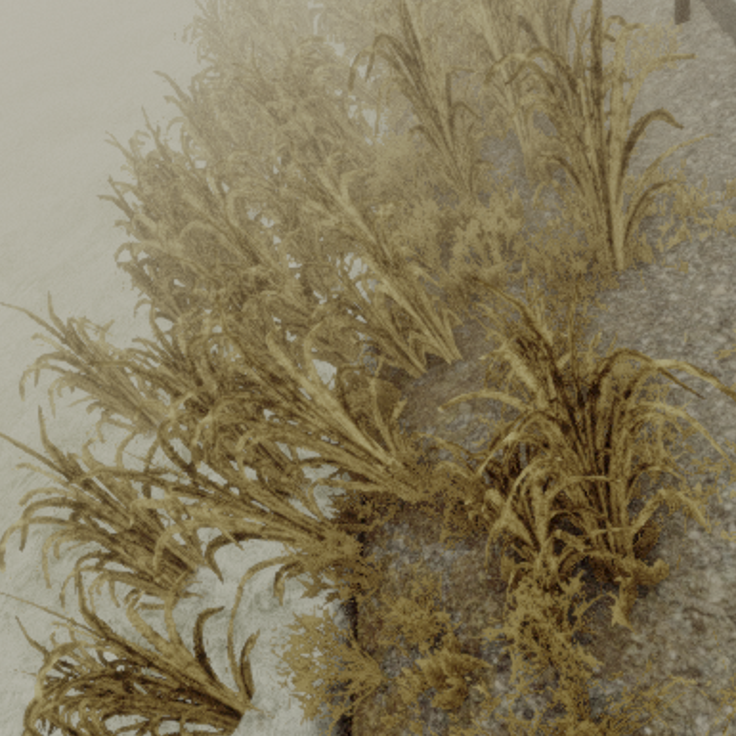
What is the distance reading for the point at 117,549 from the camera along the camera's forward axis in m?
3.82

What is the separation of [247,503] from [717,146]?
4634 mm

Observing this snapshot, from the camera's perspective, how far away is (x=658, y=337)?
401 centimetres

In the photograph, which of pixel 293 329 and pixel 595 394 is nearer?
pixel 595 394

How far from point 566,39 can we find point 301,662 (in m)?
5.61

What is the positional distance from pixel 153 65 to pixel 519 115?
15.1 metres

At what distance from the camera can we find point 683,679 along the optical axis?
262 cm

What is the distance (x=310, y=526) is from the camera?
12.6ft

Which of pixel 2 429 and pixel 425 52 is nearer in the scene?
pixel 425 52

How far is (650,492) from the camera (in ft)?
10.9

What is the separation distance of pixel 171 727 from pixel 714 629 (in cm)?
339

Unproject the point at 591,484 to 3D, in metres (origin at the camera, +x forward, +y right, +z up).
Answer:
(2.61, 0.96, -0.51)

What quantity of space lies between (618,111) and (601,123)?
0.35 ft

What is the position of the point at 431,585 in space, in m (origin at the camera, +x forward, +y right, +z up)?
(3.23, 0.34, -1.18)

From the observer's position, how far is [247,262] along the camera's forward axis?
16.1 ft

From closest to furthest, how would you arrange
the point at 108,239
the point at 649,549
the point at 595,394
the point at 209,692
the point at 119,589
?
1. the point at 595,394
2. the point at 649,549
3. the point at 209,692
4. the point at 119,589
5. the point at 108,239

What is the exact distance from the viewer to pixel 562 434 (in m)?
2.52

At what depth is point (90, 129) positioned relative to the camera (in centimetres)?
1594

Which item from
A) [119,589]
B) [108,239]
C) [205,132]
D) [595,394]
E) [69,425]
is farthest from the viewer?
[108,239]

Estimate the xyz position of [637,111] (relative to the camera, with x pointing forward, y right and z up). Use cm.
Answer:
(586, 250, 236)

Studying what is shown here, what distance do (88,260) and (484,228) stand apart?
304 inches

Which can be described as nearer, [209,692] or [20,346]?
[209,692]

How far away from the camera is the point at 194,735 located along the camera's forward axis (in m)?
3.27
